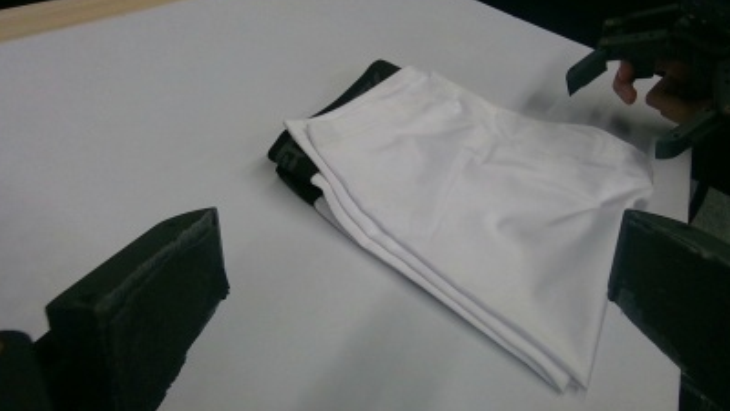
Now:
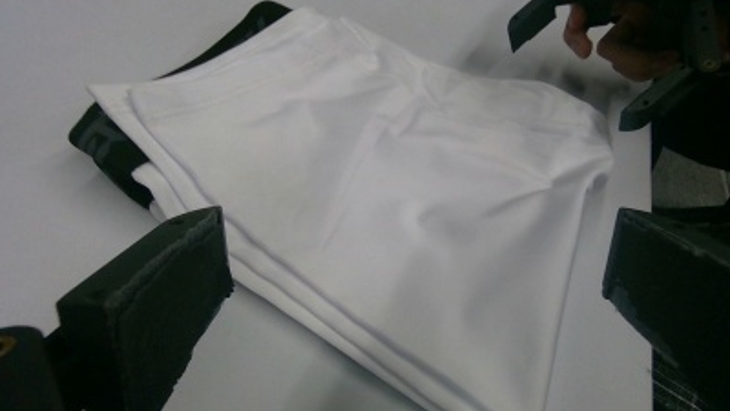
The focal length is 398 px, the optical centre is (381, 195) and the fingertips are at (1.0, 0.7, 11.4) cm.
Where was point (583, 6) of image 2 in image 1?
[630, 62]
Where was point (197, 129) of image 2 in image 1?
[340, 152]
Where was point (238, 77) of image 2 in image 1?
[364, 117]
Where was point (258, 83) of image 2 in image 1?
[377, 121]
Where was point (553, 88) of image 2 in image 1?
[603, 132]
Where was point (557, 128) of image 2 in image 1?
[606, 163]
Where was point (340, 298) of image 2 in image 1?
[445, 273]
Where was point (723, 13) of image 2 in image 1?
out of view
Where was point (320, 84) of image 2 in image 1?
[421, 123]
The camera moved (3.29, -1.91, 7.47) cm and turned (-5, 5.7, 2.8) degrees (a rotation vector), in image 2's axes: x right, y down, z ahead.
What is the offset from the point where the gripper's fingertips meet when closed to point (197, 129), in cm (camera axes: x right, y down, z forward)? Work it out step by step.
In image 1: (340, 152)
Lens distortion: small
Corrected for the turn = (340, 152) rotated by (5, -5.7, -2.8) degrees = (296, 119)
Shift in x = 296 − 197 = 99 px
Pixels from centre = 296 − 381 = -85 px
Depth = (focal length × move right − pixels from centre × move ahead) ÷ shift = (398 × 3.29 − (-85) × 7.47) ÷ 99 = (1309.42 − (-634.95)) ÷ 99 = 1944.37 ÷ 99 = 19.6 cm
Right of the camera = (x − centre x) × depth ÷ focal length = (197 − 381) × 19.6 ÷ 398 = -9.1 cm
Down from the camera = (y − centre y) × depth ÷ focal length = (129 − 195) × 19.6 ÷ 398 = -3.3 cm
From the fingertips = (right, down, depth) − fingertips = (-9.1, -3.3, 19.6) − (1.0, 0.7, 11.4) = (-10.1, -4.0, 8.2) cm
If I closed now, would that point be between the fingertips? no
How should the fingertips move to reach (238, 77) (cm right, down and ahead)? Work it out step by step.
In image 1: (364, 117)
Lens distortion: small
Corrected for the turn = (364, 117) rotated by (5, -5.7, -2.8) degrees = (318, 81)
Shift in x = 318 − 238 = 80 px
Pixels from centre = 318 − 381 = -63 px
Depth = (focal length × move right − pixels from centre × move ahead) ÷ shift = (398 × 3.29 − (-63) × 7.47) ÷ 80 = (1309.42 − (-470.61)) ÷ 80 = 1780.03 ÷ 80 = 22.3 cm
Right of the camera = (x − centre x) × depth ÷ focal length = (238 − 381) × 22.3 ÷ 398 = -8.0 cm
Down from the camera = (y − centre y) × depth ÷ focal length = (77 − 195) × 22.3 ÷ 398 = -6.6 cm
From the fingertips = (right, down, depth) − fingertips = (-8.0, -6.6, 22.3) − (1.0, 0.7, 11.4) = (-9.0, -7.3, 10.9) cm
If I closed now, would that point be between the fingertips? no
